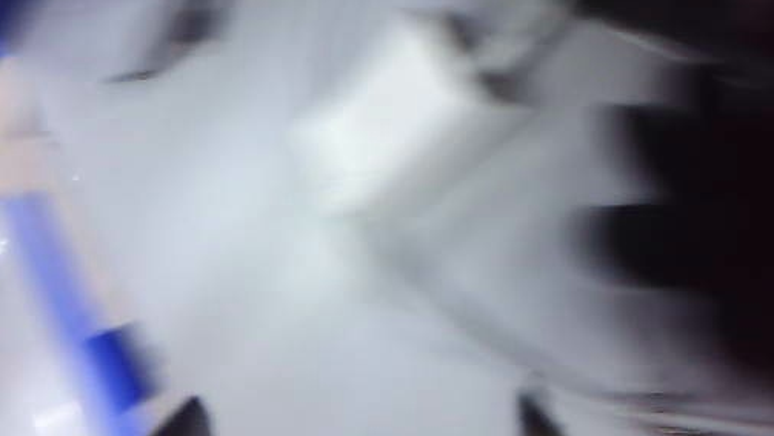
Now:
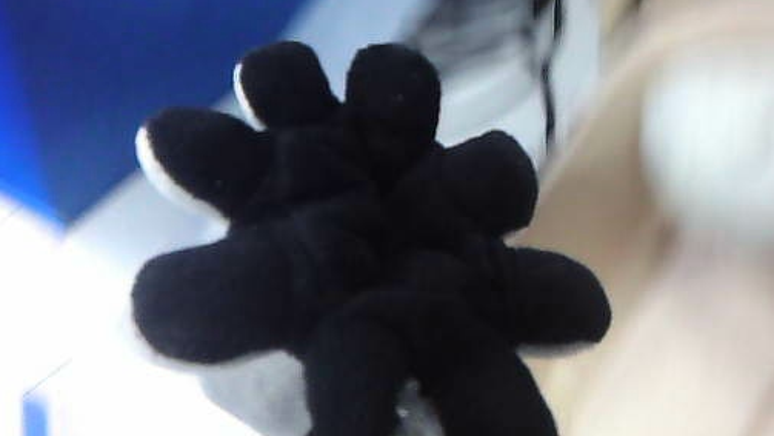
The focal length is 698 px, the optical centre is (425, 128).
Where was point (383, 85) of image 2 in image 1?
moved
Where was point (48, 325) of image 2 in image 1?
[3, 133]
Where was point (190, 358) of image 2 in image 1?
moved
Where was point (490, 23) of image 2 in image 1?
out of view
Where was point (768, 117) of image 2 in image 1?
out of view
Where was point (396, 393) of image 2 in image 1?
on the gripper
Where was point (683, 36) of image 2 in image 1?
out of view
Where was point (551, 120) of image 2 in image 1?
out of view
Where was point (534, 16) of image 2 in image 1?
out of view
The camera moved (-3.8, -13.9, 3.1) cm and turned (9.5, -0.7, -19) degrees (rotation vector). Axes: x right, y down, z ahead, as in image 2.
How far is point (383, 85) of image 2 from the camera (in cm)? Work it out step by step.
Match in image 1: it moved, so can't triangulate
Estimated depth ≈ 12.3 cm
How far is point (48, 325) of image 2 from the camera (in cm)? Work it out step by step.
Match in image 1: (3, 133)
Lens distortion: small
Without the rotation = (3, 133) rotated by (-9.5, 0.7, 19) degrees = (17, 111)
Disparity in y = 111 − 325 = -214 px
Pixels from centre = 111 − 128 = -17 px
Depth = (focal length × move down − pixels from centre × move ahead) / disparity = (698 × (-13.9) − (-17) × 3.1) / (-214) = (-9702.2 − (-52.7)) / (-214) = -9649.5 / (-214) = 45.1 cm
